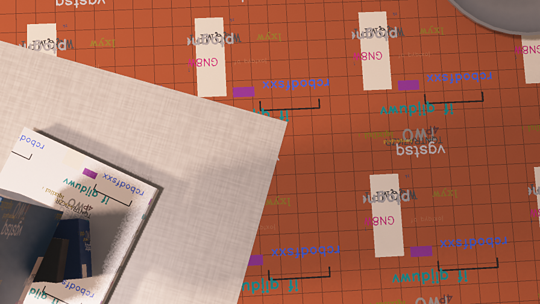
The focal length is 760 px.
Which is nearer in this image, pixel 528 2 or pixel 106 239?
pixel 106 239

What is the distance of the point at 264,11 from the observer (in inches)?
30.33

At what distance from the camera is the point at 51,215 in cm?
60.1

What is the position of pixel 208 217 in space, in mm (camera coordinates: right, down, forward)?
(-60, 64, 740)

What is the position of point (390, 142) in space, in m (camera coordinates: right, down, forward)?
(0.121, -0.010, 0.759)

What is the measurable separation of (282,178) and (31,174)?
0.241m

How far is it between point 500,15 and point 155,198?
0.392 meters

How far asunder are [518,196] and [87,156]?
42.6cm

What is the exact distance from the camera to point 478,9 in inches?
30.16

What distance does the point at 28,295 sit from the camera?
70.1 centimetres

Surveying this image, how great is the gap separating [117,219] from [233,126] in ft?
0.474

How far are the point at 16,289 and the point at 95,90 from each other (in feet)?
0.774

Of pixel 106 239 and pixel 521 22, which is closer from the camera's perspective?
pixel 106 239

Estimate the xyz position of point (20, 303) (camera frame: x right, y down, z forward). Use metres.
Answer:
(-0.203, 0.123, 0.615)

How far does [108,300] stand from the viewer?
72.5cm

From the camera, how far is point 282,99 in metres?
0.759

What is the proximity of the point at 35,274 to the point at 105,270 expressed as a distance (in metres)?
0.090

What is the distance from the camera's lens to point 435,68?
771 mm

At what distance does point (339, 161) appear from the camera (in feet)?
2.473

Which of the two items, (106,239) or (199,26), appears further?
(199,26)

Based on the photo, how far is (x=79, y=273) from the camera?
0.656m
